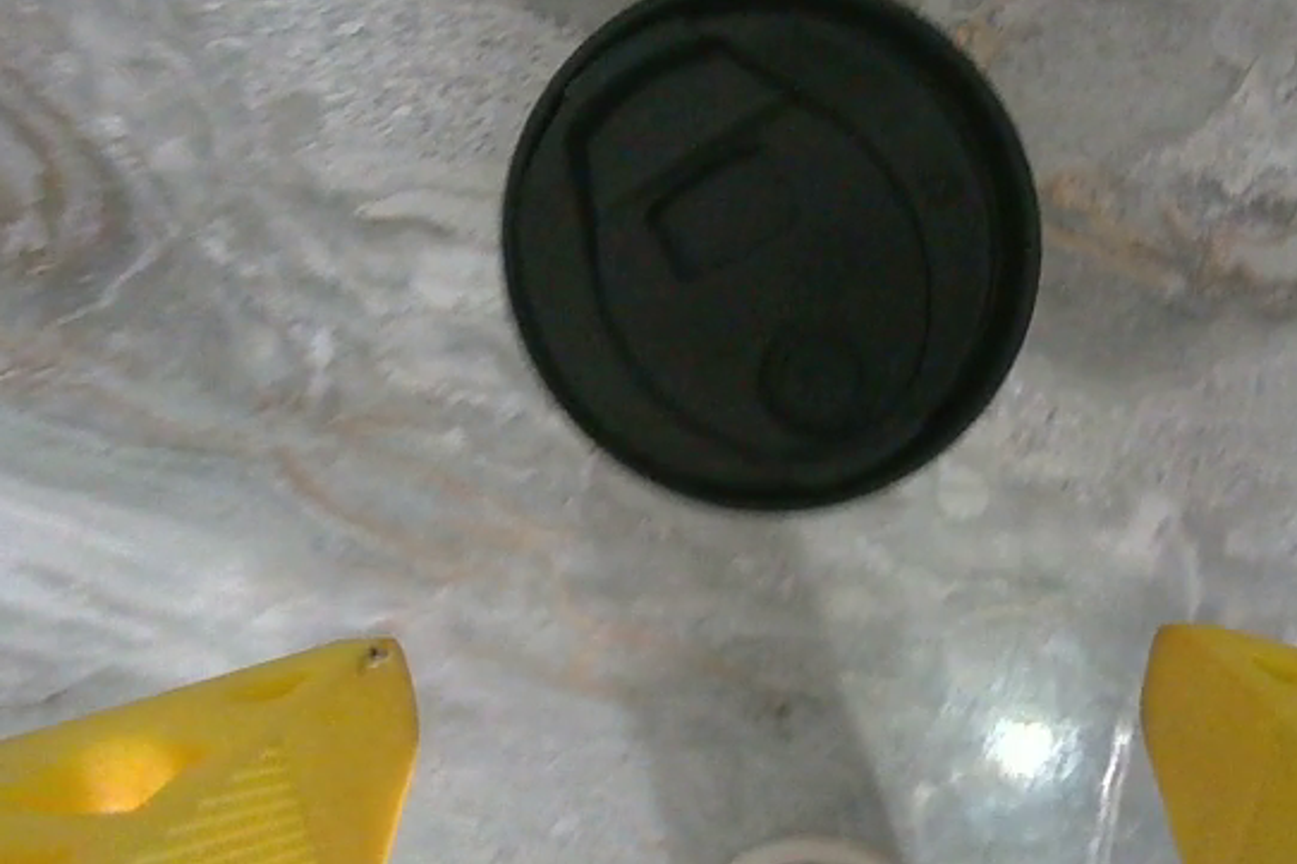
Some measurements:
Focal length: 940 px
Please work out how wide the lid is.
(A) 1.8 inches
(B) 3.3 inches
Answer:
B
